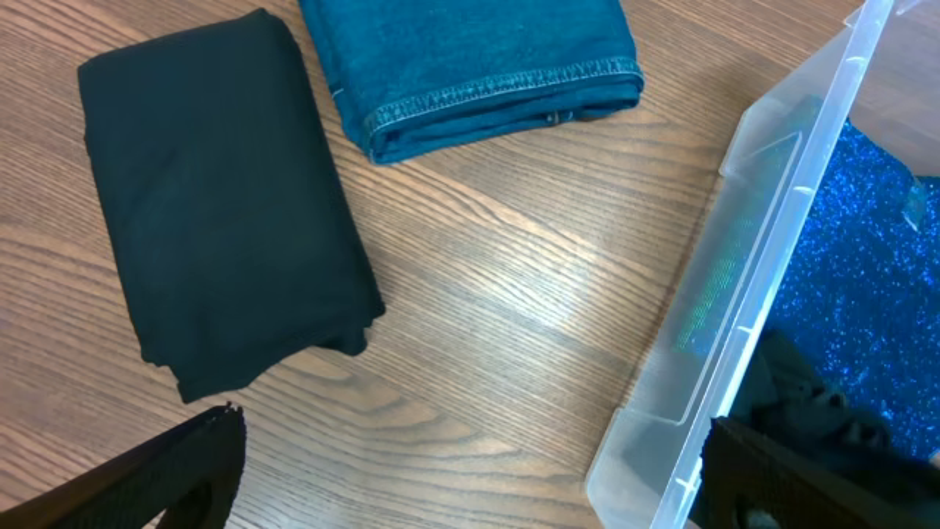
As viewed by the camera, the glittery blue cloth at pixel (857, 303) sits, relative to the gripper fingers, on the right.
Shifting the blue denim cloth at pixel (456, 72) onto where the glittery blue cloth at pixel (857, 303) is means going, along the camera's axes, 0.286 meters to the right, 0.152 meters down and 0.029 meters forward.
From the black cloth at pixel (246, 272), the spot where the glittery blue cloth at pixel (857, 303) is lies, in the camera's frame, 0.418 meters to the right, 0.023 meters down and 0.039 meters forward.
